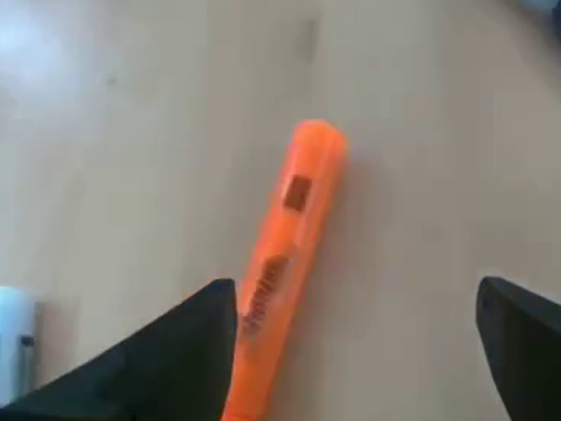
depth of the orange marker at pixel (275, 295)
A. 29.7 centimeters
B. 14.6 centimeters
Answer: B
You're trying to reach the orange marker at pixel (275, 295). Move left or right?
A. left
B. right
Answer: A
